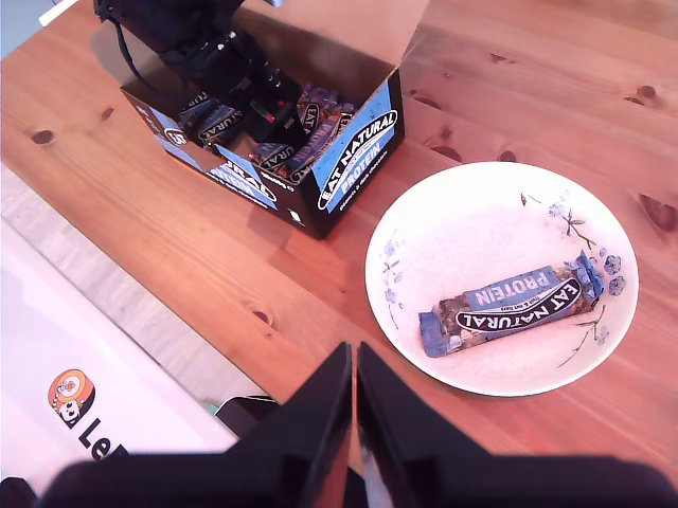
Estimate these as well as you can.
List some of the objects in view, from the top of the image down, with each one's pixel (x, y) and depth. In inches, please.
- black cardboard box: [355, 49], 16.8 in
- white floral plate: [460, 229], 16.1 in
- blue protein bar: [541, 295], 13.7 in

